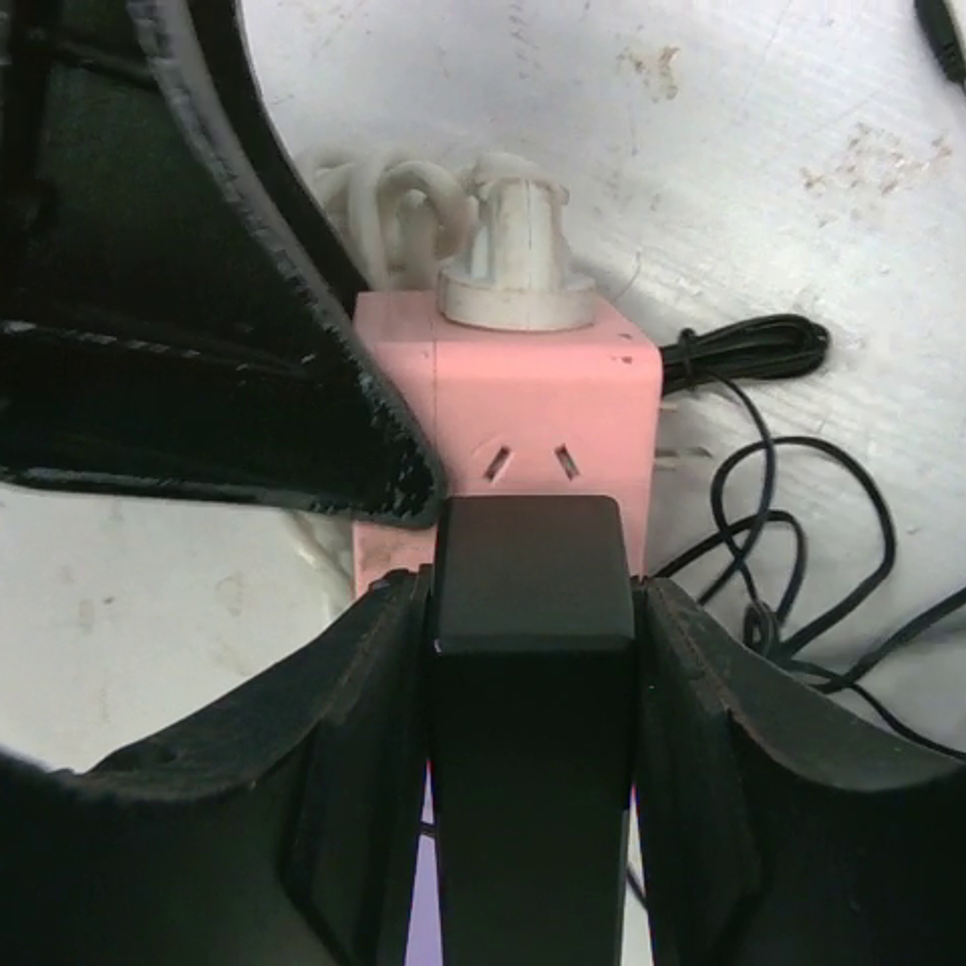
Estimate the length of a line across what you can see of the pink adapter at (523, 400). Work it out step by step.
Actual size ≈ 4.7 cm
Opposite edges: (437, 452), (641, 331)
Apparent size = √((641 - 437)² + (452 - 331)²) = 237 px
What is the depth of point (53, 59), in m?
0.115
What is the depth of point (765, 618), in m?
0.234
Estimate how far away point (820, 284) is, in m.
0.237
